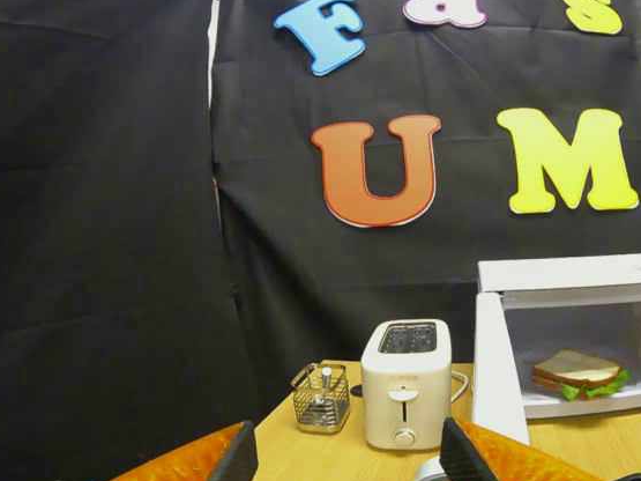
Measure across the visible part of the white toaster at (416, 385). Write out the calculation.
Real span ~ 11.2 cm
Opposite edges: (360, 385), (452, 385)
Apparent span = 452 - 360 = 92 px
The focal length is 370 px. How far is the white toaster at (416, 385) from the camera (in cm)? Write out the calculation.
Depth = focal length * real span / apparent span = 370 * 11.2 / 92 = 45.0 cm
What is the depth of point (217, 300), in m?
0.811
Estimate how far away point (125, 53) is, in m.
0.554
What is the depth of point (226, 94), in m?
0.801
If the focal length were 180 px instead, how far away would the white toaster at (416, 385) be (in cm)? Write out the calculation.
Depth = focal length * real span / apparent span = 180 * 11.2 / 92 = 21.9 cm
